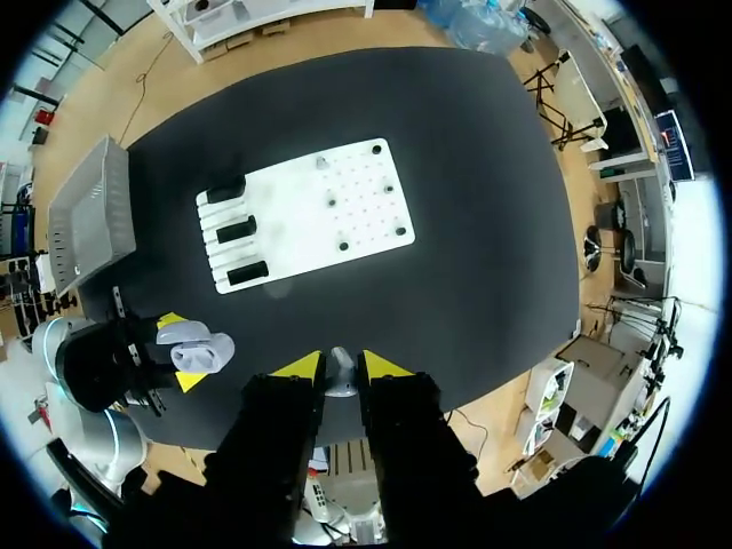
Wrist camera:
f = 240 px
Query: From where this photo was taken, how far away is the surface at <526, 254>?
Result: 34.8 cm
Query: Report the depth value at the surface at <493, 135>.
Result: 32.4 cm
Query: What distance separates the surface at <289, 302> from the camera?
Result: 33.4 cm
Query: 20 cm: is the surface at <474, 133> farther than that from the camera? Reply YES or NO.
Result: YES
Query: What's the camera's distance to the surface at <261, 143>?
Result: 30.9 cm
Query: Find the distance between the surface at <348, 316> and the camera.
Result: 34.1 cm
